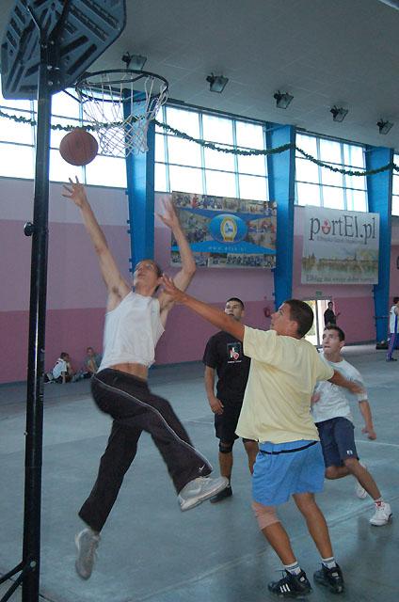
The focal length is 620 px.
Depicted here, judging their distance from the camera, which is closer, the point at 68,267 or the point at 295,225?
the point at 68,267

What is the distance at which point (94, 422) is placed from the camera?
29.1 ft

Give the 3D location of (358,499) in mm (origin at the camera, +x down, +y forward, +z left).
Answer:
(1653, 5148, -1323)

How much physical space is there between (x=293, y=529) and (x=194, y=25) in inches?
388

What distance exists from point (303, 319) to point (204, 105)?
13734 millimetres

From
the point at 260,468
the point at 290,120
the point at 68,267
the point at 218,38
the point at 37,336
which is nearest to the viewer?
the point at 37,336

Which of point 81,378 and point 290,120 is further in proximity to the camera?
point 290,120

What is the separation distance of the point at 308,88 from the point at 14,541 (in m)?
13.4

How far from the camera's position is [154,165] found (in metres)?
15.3

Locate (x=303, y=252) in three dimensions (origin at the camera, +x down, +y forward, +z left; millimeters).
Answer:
(-1490, 18969, -3198)

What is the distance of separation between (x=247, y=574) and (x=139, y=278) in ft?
6.30

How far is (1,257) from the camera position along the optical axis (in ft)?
45.0

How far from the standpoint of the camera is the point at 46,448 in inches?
294

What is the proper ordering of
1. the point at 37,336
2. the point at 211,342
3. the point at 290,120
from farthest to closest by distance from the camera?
the point at 290,120 → the point at 211,342 → the point at 37,336

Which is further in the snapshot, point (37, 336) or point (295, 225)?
point (295, 225)

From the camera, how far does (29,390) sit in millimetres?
2865

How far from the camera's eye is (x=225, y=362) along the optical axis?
5441 millimetres

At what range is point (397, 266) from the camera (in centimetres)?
2300

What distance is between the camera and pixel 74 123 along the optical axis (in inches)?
572

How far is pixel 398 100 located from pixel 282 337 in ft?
48.2

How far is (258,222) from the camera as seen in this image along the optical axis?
58.6ft

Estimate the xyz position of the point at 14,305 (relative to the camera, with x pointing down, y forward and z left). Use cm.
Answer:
(10, 1392, 417)

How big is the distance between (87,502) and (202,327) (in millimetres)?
13691
